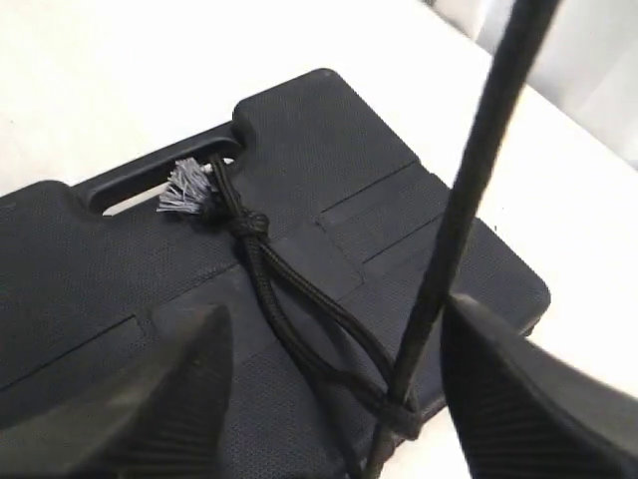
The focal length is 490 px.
Along whichever side is longest, how long is the knot at x=253, y=224? Answer: About 21 mm.
What width must the gripper clear to close on the knot at x=253, y=224? Answer: About 14 mm.
Give the depth of the black case relative to the camera. Answer: About 238 mm.
Quick one: depth of the knot at x=253, y=224? Answer: About 262 mm.
